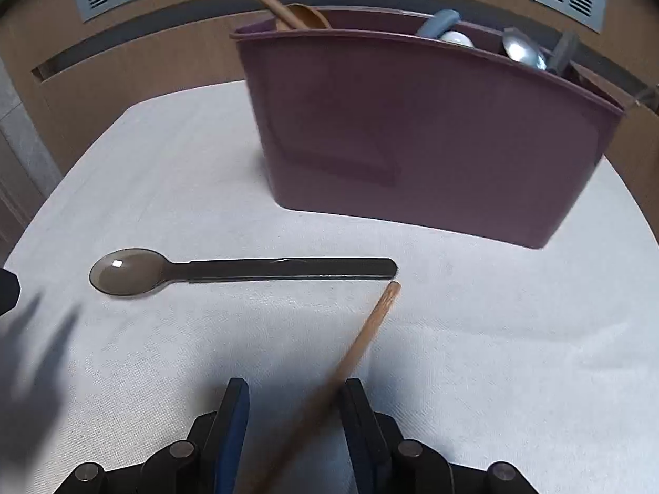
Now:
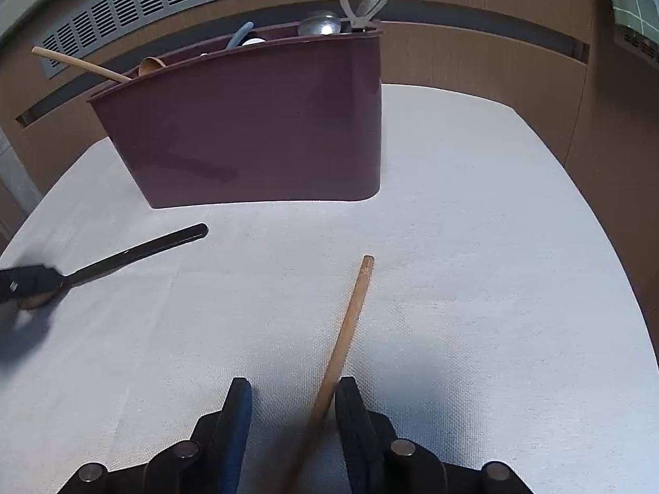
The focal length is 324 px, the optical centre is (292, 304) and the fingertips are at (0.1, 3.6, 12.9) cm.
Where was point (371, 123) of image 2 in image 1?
[580, 185]
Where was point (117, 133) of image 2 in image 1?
[273, 91]
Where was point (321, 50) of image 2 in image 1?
[568, 97]
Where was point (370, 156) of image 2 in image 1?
[560, 212]
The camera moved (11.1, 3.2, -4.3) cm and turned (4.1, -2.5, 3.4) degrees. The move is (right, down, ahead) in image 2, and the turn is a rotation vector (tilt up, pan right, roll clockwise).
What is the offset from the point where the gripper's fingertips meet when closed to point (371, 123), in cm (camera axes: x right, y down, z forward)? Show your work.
In image 1: (580, 185)
Lens distortion: too large to triangulate
Depth ≈ 15.0 cm
Right of the camera ≈ 4.2 cm
Down from the camera ≈ -9.7 cm
Offset = (right, down, depth) − fingertips = (4.2, -9.7, 15.0) − (0.1, 3.6, 12.9) = (4.1, -13.3, 2.1) cm
Between the fingers? no
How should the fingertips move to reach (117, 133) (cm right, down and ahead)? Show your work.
In image 1: (273, 91)
Lens distortion: too large to triangulate
Depth ≈ 17.2 cm
Right of the camera ≈ -11.8 cm
Down from the camera ≈ -11.5 cm
Offset = (right, down, depth) − fingertips = (-11.8, -11.5, 17.2) − (0.1, 3.6, 12.9) = (-11.9, -15.1, 4.3) cm
Between the fingers? no
